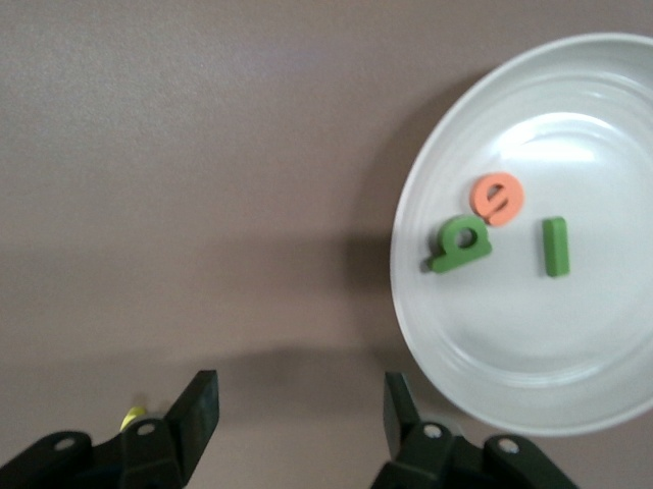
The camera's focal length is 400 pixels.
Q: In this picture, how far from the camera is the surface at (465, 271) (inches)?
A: That's 8.2 in.
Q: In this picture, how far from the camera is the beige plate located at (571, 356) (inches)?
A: That's 8.9 in.
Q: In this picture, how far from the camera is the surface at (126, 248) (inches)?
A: That's 7.7 in.
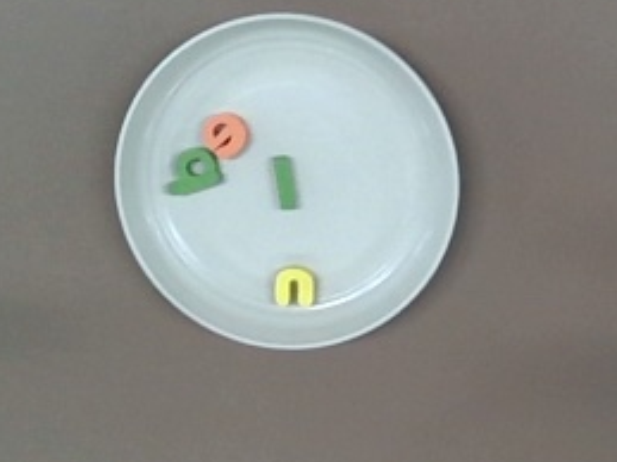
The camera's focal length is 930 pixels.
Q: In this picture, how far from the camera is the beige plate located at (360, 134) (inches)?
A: That's 21.5 in.
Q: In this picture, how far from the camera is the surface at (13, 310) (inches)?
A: That's 23.9 in.
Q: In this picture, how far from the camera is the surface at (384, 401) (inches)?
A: That's 23.3 in.
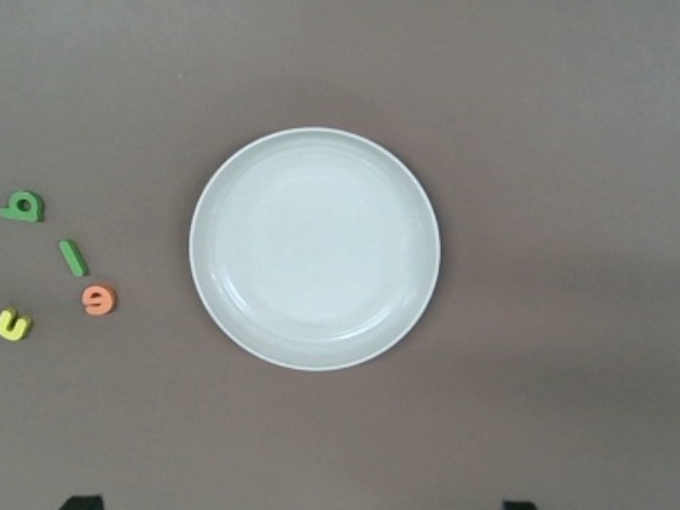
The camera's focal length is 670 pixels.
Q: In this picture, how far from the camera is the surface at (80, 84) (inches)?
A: That's 21.1 in.
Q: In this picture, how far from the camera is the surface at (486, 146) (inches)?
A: That's 21.0 in.
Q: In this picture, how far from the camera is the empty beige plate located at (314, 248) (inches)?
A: That's 21.8 in.
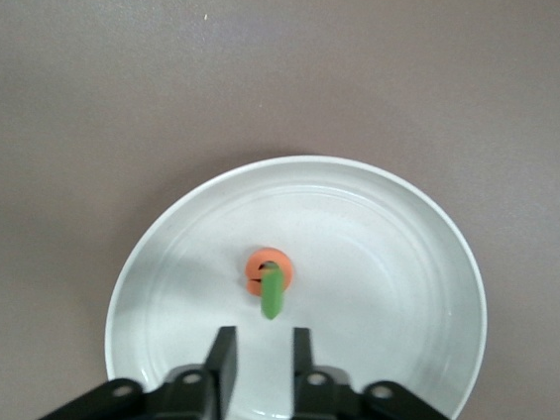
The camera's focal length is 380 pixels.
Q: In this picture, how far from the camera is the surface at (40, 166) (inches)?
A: That's 7.8 in.
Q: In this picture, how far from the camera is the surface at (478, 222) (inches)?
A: That's 8.6 in.
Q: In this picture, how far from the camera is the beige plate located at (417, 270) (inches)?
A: That's 8.3 in.
